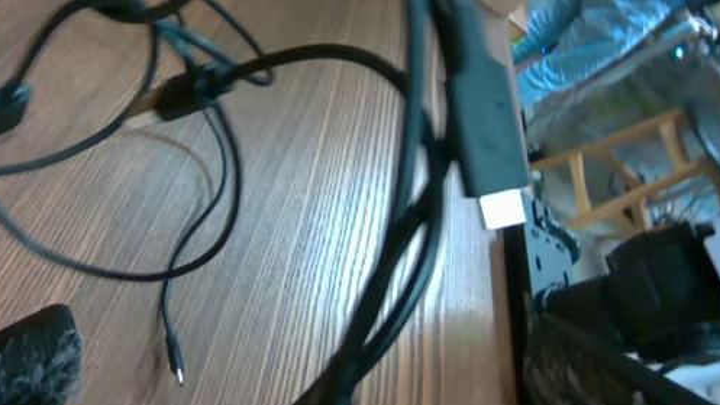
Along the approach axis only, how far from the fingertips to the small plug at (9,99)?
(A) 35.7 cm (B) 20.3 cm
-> (B)
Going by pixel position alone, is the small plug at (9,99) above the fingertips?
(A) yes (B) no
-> (A)
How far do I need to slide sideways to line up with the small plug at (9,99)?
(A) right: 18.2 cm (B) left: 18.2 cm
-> (B)
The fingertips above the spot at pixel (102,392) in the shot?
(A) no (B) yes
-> (B)
